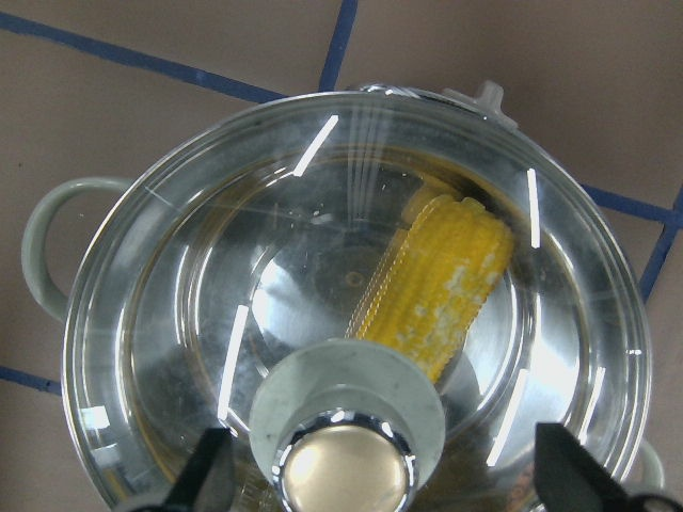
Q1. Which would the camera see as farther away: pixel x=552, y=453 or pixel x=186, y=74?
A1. Measured from the camera, the farther of pixel x=552, y=453 and pixel x=186, y=74 is pixel x=186, y=74.

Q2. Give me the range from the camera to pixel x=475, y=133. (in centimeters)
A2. Pixel x=475, y=133 has a depth from the camera of 19.1 centimetres.

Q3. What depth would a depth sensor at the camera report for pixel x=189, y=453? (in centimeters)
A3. Pixel x=189, y=453 is at a depth of 24.2 centimetres.

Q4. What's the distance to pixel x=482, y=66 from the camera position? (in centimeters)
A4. The distance from the camera to pixel x=482, y=66 is 30.7 centimetres.

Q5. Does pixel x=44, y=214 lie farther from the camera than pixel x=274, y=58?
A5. no

